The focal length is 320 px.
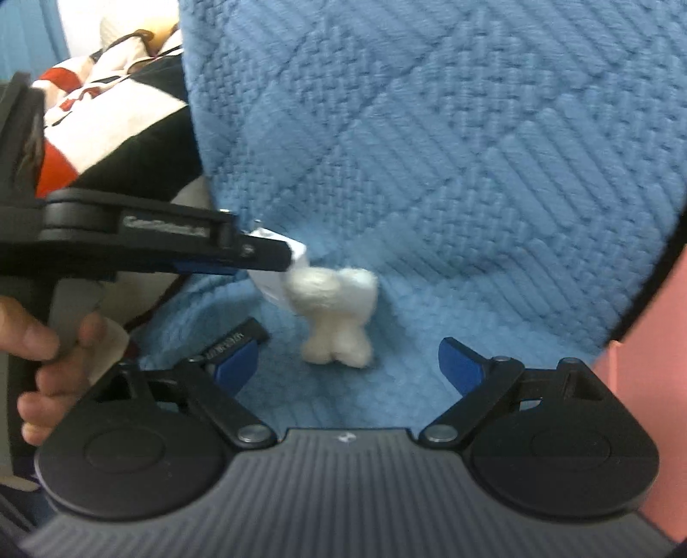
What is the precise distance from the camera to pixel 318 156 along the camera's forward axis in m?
0.210

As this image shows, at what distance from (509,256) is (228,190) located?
0.761ft

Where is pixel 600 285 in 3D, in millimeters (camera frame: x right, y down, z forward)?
(154, 13, 148)

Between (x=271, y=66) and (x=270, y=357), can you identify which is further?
(x=270, y=357)

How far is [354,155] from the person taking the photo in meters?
0.196

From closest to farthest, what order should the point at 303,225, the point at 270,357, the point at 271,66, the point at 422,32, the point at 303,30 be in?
1. the point at 422,32
2. the point at 303,30
3. the point at 271,66
4. the point at 270,357
5. the point at 303,225

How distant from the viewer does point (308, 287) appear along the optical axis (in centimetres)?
17.6

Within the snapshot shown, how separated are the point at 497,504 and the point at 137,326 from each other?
29.8cm

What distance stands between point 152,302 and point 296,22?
26.0 centimetres

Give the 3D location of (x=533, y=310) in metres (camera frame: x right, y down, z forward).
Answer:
(0.127, 0.033, 0.190)

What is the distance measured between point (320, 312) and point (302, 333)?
5.2 centimetres

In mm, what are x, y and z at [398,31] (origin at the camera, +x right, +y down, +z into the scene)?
(26, -121, 132)

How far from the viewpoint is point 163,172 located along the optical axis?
23.3 cm

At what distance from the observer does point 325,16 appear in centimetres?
14.2

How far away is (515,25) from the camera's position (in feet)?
0.328

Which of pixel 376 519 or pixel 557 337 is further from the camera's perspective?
pixel 557 337

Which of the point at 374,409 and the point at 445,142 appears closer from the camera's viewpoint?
the point at 445,142

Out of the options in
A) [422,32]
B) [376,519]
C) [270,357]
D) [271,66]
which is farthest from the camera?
[270,357]

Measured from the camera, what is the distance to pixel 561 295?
169 millimetres

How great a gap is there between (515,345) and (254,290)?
0.691ft

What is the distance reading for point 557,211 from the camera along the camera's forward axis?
0.144 meters

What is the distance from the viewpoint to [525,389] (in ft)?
0.256

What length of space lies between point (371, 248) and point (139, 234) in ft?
0.547
